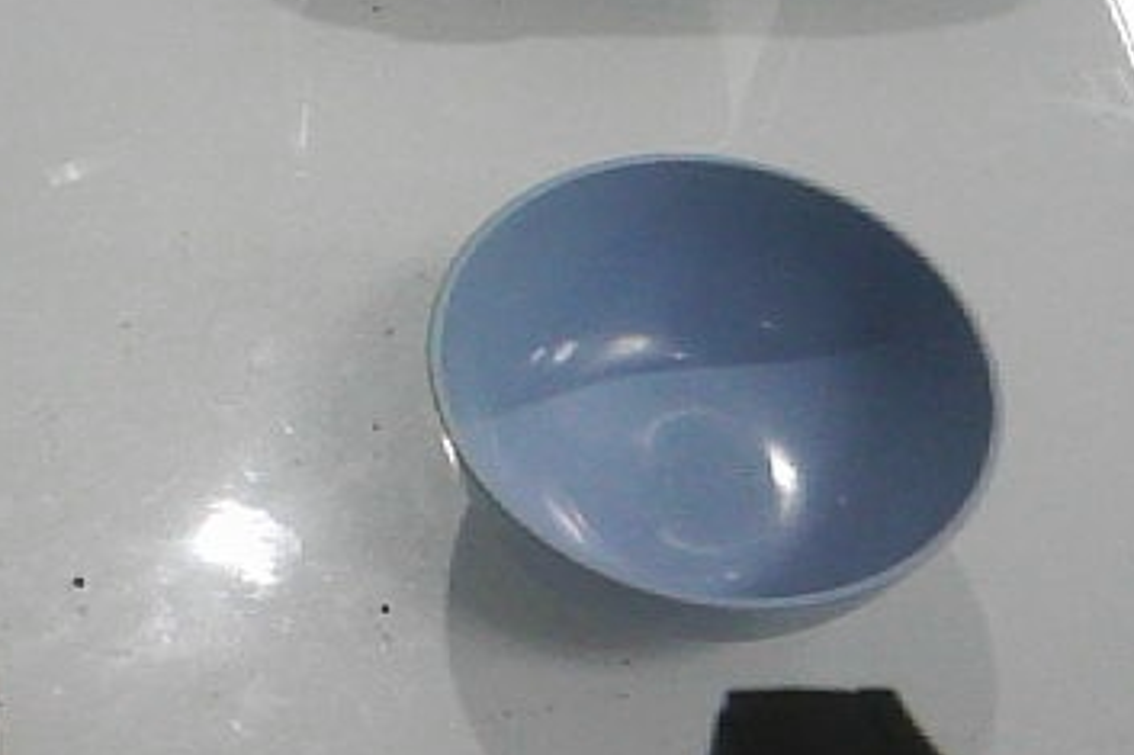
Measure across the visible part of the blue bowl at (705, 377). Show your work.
Actual span ≈ 13.2 cm
Edges: (442, 294), (985, 475)
Span in the image = sqrt((985 - 442)^2 + (475 - 294)^2) = 572 px
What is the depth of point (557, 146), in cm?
49.4
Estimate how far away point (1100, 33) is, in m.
0.527
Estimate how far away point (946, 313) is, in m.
0.391
